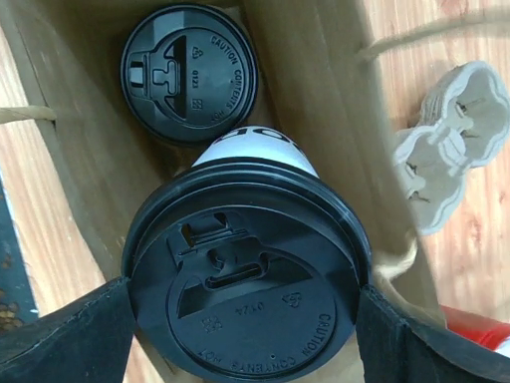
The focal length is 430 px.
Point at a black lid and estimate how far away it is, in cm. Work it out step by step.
Location: (187, 69)
Endpoints: (132, 111), (244, 36)
Apparent size = sqrt((244 - 132)**2 + (111 - 36)**2) = 135 px
Real size ~ 7.4 cm
Distance from the camera = focal length * real size / apparent size = 430 * 7.4 / 135 = 23.6 cm
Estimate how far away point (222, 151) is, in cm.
16.1
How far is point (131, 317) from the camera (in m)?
0.141
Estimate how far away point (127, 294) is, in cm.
13.7
